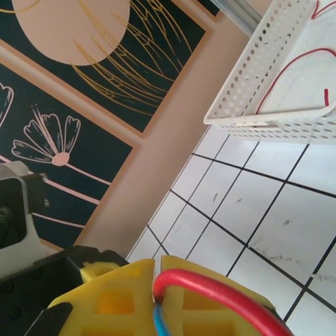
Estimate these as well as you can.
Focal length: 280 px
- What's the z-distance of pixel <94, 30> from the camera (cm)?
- 62.4cm.
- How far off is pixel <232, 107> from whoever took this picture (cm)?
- 50.9cm.
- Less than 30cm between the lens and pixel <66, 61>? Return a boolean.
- False
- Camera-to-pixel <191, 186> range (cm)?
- 57.8cm.
